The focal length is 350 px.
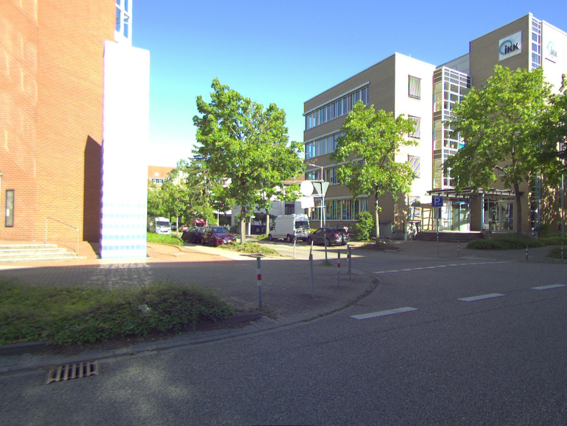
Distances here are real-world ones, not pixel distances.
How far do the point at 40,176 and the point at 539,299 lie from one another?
62.7ft

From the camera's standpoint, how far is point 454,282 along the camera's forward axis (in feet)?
30.6

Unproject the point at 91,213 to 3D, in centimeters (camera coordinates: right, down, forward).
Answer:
(-1047, 5, 1901)

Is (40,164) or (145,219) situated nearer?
(145,219)

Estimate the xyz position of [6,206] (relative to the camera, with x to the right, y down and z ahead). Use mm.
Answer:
(-12806, -267, 16124)

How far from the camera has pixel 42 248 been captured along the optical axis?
531 inches

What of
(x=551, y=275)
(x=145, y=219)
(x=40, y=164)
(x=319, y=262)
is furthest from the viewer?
(x=40, y=164)

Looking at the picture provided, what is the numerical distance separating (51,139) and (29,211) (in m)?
3.43

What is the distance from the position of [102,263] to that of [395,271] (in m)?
9.43

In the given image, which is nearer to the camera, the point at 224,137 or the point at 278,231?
the point at 224,137

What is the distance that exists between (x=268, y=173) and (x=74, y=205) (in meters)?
10.1

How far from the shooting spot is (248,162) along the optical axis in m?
20.4

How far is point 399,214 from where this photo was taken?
32.8 m

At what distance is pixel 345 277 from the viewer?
382 inches

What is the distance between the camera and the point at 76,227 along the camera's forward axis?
59.1 ft

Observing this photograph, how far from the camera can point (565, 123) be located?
17138 mm

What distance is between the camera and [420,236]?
2816 cm

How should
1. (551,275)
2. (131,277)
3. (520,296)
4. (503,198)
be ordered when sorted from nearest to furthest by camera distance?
(520,296) → (131,277) → (551,275) → (503,198)

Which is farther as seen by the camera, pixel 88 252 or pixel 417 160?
pixel 417 160

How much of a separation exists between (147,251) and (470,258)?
14210 millimetres

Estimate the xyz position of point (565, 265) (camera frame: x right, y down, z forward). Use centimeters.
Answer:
(1073, 191, 1323)

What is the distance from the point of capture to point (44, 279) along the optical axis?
8091mm

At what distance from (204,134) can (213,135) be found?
30.4 inches
